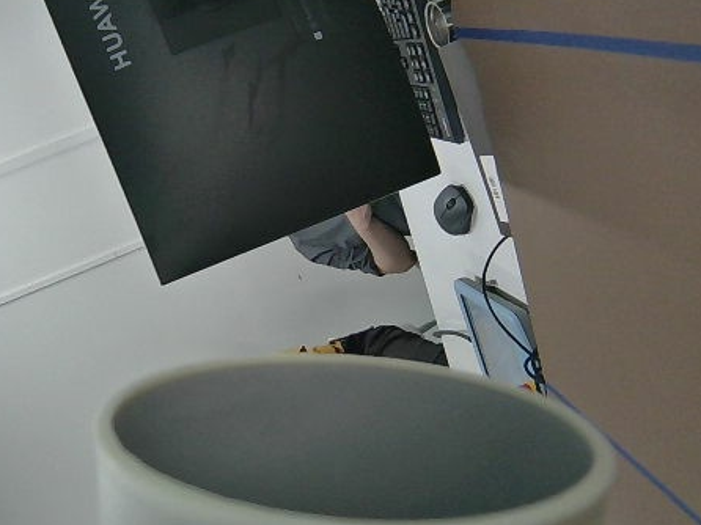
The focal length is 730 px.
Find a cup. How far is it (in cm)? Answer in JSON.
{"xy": [341, 505], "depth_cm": 15.2}
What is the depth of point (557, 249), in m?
0.655
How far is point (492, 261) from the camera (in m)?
1.111
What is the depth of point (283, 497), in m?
0.153
